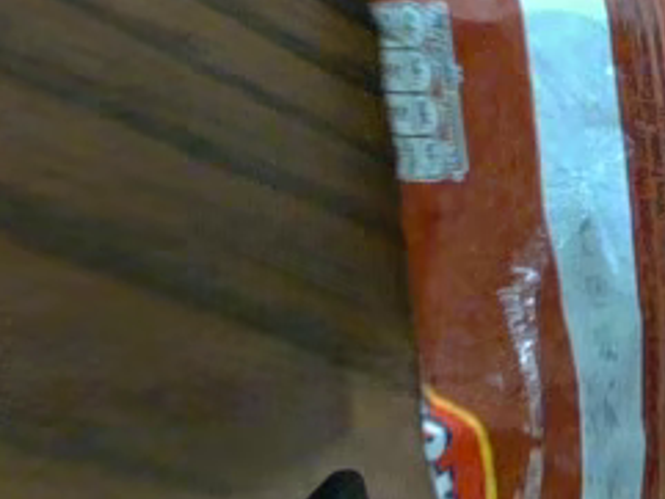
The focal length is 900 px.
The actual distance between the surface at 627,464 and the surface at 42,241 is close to 7.4 cm.
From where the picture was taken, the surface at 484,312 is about 10.6 cm away.
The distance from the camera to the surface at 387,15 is 9.5 cm.
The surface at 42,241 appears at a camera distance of 8.9 cm.
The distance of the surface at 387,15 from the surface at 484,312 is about 3.6 cm.
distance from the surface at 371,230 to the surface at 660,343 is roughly 4.0 cm
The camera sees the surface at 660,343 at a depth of 11.1 cm.
